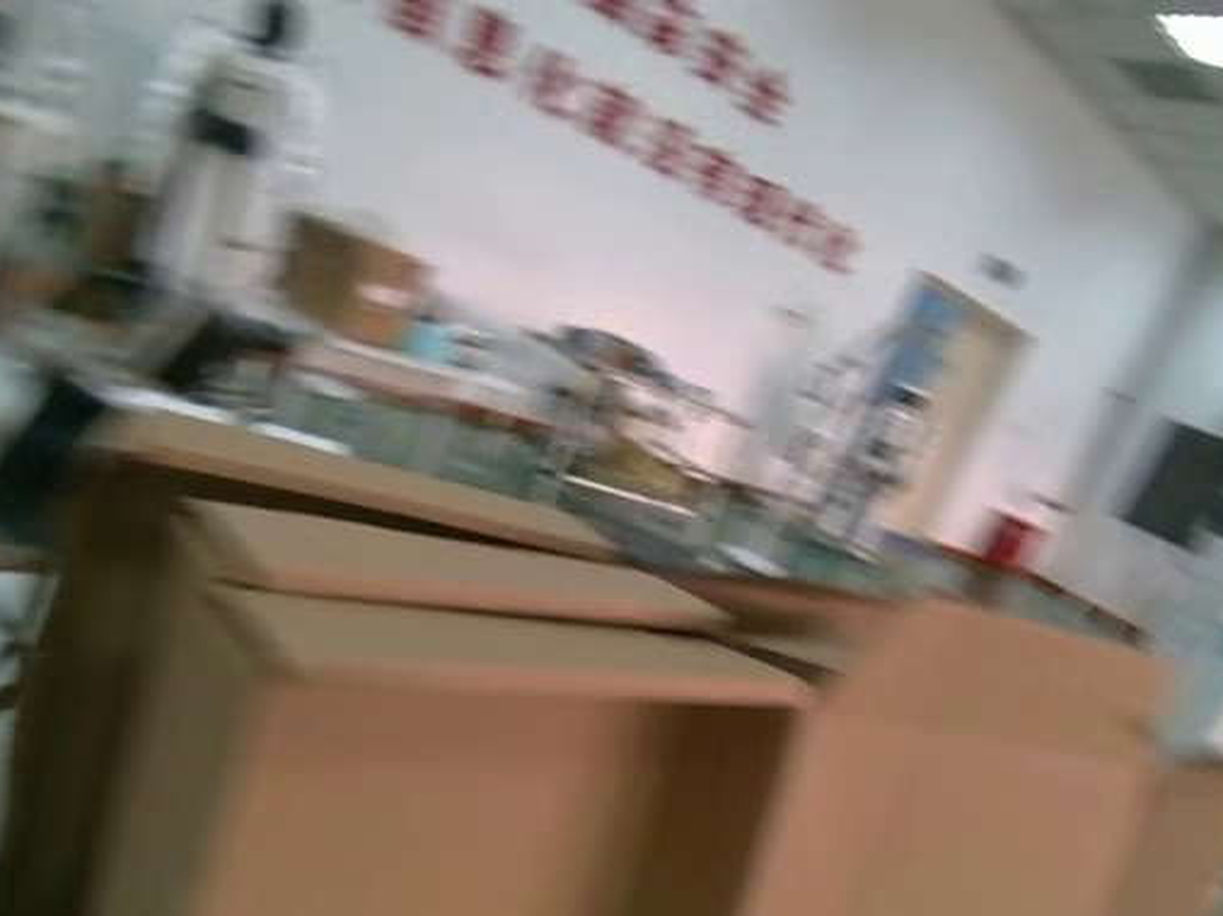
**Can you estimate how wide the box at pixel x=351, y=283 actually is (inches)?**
10.8in

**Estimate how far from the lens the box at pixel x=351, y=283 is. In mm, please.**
2699mm

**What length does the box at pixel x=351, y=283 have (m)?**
0.399m

